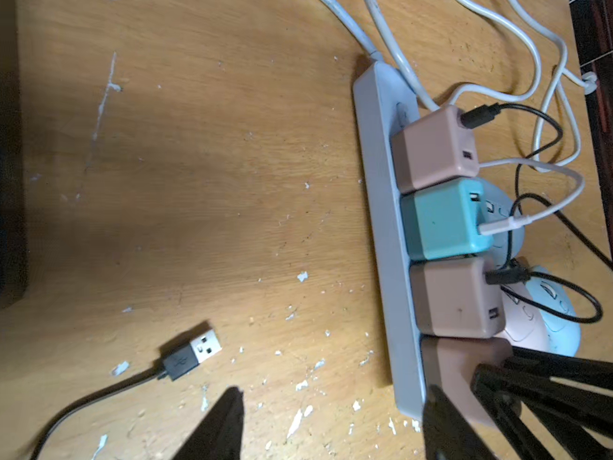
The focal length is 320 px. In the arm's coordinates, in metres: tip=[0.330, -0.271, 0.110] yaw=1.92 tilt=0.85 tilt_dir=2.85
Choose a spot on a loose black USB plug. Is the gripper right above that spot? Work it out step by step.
Loose black USB plug: at (190, 353)
Where the gripper would land: (228, 348)
Offset right in the picture ~ -0.020 m
Offset up in the picture ~ 0.001 m
Picture right, in the arm's axes = (cos(yaw), sin(yaw)) = (cos(1.92), sin(1.92)) = (-0.342, 0.940)
Picture up, in the arm's axes = (-sin(yaw), cos(yaw)) = (-0.940, -0.342)
Move = offset right * picture right + offset up * picture up = -0.020 * (-0.342, 0.940) + 0.001 * (-0.940, -0.342) = (0.006, -0.019) m
Goal = tip + move = (0.330, -0.271) + (0.006, -0.019) = (0.336, -0.290) m
Length of the move = sqrt(0.006**2 + (-0.019)**2) = 0.01992 m
Lined up (within 0.02 m)? 0.01992 < 0.02, so yes
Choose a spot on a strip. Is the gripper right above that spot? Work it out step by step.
Strip: at (382, 229)
Where the gripper would land: (228, 348)
Offset right in the picture ~ 0.094 m
Offset up in the picture ~ 0.067 m
Picture right, in the arm's axes = (cos(yaw), sin(yaw)) = (cos(1.92), sin(1.92)) = (-0.342, 0.940)
Picture up, in the arm's axes = (-sin(yaw), cos(yaw)) = (-0.940, -0.342)
Move = offset right * picture right + offset up * picture up = 0.094 * (-0.342, 0.940) + 0.067 * (-0.940, -0.342) = (-0.095, 0.065) m
Goal = tip + move = (0.330, -0.271) + (-0.095, 0.065) = (0.235, -0.206) m
Length of the move = sqrt((-0.095)**2 + 0.065**2) = 0.115 m
Lined up (within 0.02 m)? 0.115 >= 0.02, so no
